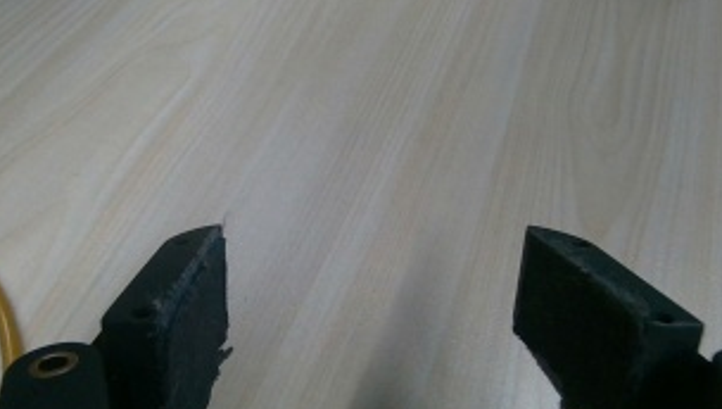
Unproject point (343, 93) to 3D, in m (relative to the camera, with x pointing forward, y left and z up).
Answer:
(0.206, 0.007, 0.043)

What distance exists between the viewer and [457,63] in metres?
0.222

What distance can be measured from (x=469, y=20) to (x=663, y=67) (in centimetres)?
8.4

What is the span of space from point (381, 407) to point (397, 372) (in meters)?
0.011

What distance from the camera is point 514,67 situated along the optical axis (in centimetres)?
22.2

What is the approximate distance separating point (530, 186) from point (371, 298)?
0.237ft

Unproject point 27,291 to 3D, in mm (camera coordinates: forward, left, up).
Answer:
(149, 102, -26)

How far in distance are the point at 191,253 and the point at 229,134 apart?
0.112 m

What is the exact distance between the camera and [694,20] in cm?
24.9

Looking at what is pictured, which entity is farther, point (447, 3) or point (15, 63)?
point (447, 3)

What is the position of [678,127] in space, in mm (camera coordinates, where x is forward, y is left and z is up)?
(208, -122, 29)

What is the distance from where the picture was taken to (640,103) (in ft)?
0.705

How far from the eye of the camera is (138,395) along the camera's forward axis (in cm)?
6.7

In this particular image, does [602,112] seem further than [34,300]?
Yes

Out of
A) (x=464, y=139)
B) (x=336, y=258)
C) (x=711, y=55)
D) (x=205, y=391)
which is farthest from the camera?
(x=711, y=55)

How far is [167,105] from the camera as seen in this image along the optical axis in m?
0.197

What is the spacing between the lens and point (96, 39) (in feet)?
0.710

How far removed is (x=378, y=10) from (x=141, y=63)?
0.107 meters

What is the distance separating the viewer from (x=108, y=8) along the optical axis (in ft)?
0.750

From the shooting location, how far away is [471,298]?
6.26 inches

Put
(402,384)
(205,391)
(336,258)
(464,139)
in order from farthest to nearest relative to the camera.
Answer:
(464,139), (336,258), (402,384), (205,391)

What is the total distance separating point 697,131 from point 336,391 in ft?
0.562

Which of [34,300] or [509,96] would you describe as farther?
[509,96]
